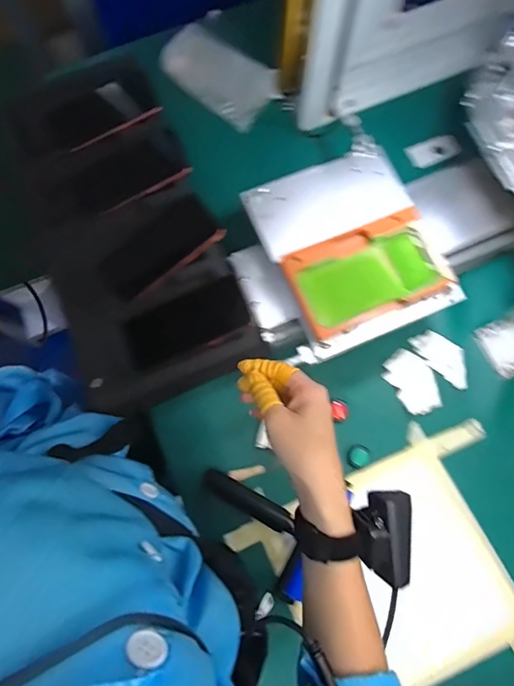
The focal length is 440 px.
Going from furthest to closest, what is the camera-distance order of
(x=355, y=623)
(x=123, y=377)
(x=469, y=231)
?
(x=469, y=231) > (x=123, y=377) > (x=355, y=623)

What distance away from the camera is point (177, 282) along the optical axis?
1.857 ft

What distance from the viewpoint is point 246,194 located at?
1.846 ft

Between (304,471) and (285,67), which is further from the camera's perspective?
(285,67)

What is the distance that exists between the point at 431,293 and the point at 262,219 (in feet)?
0.755

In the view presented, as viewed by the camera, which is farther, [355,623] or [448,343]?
[448,343]

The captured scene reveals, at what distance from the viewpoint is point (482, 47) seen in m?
0.695

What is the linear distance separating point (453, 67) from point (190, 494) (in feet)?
2.577

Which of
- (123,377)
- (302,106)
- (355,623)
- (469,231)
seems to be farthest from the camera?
(302,106)

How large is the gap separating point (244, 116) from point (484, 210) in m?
0.388

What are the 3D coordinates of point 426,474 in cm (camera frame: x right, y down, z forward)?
(23.3, 18.0, 60.2)

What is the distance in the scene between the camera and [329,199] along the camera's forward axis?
22.71 inches

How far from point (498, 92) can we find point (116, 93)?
50.1 cm

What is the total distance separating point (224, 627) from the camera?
327mm

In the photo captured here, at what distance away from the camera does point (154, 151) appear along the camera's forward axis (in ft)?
2.022

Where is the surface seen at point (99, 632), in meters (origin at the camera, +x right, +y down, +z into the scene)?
(-0.071, 0.130, 0.197)

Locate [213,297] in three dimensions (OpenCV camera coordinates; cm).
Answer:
(-5.7, -6.0, 57.7)

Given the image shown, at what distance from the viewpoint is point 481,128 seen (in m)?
0.512

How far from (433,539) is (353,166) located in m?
0.508

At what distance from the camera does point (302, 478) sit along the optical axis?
1.113ft

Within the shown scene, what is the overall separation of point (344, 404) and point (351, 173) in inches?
12.32

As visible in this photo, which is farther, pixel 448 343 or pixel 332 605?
pixel 448 343

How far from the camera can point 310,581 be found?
1.164 feet
